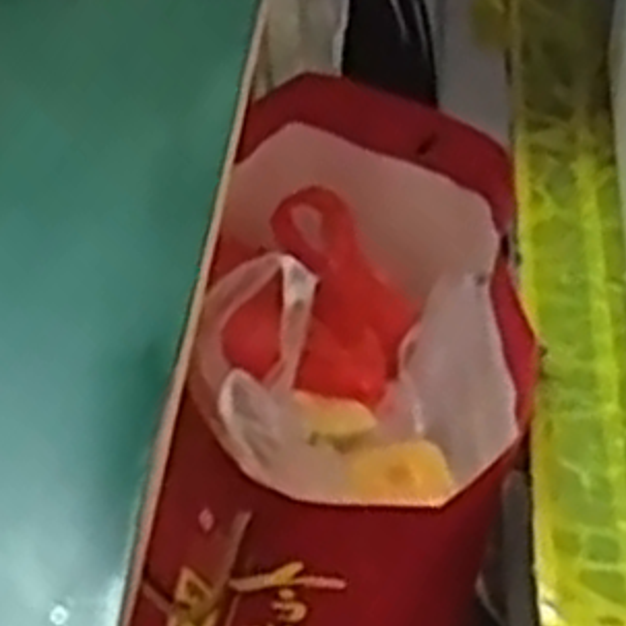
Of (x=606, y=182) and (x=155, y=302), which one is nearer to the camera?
(x=155, y=302)

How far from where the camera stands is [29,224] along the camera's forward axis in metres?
0.61

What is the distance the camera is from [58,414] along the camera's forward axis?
0.54 meters

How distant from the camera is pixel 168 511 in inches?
28.92

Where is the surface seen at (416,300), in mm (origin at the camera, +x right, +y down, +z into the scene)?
(61, -7, 896)

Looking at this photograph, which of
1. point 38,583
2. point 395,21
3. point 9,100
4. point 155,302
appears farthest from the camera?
point 395,21

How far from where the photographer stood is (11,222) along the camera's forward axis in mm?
608

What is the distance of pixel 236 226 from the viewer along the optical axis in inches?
34.84

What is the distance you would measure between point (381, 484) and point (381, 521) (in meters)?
0.09

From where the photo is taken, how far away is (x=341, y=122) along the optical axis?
895mm

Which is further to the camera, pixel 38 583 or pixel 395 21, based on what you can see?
pixel 395 21

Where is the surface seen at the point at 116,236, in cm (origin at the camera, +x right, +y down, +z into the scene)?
(-7.9, -3.1, 59.2)

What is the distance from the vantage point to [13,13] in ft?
2.31

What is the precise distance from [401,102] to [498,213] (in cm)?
9.0

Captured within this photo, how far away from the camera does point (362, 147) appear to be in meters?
0.90

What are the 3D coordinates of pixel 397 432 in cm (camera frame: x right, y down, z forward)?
(4.6, 6.6, 82.3)

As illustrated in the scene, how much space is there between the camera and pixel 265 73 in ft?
3.11

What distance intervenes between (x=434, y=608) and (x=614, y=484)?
10.7 centimetres

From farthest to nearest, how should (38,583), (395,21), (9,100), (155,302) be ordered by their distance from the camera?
1. (395,21)
2. (9,100)
3. (155,302)
4. (38,583)

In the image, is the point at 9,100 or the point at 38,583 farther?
the point at 9,100

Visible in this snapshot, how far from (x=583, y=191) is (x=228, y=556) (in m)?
0.32

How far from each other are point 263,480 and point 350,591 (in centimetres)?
9.1

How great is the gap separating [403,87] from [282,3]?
9.0 cm
